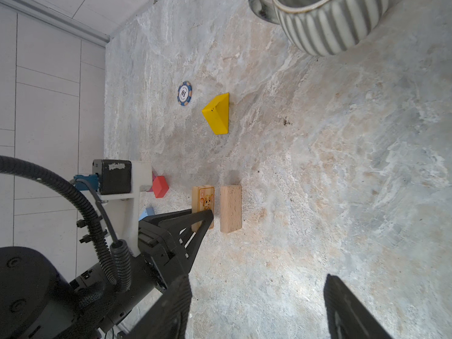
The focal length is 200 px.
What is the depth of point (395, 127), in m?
0.190
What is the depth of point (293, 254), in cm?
24.9
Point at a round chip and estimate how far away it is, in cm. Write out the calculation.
Pixel: (184, 93)
Edges: (183, 105), (186, 81)
Size in pixels = √((186 - 183)² + (105 - 81)²) = 24 px
Physical size ≈ 4.2 cm
Depth = focal length × physical size / size in pixels = 200 × 4.2 / 24 = 35.0 cm
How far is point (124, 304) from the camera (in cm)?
19.4
